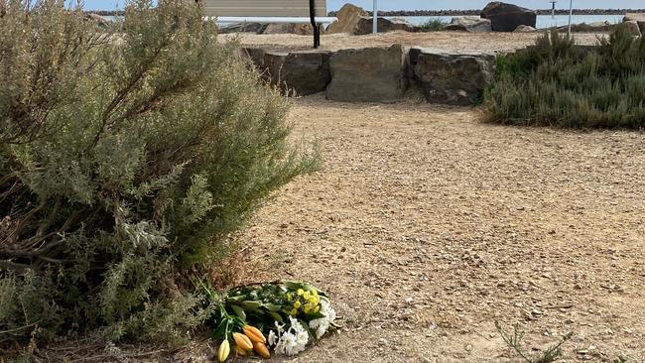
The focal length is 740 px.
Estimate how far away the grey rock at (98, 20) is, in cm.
275.5
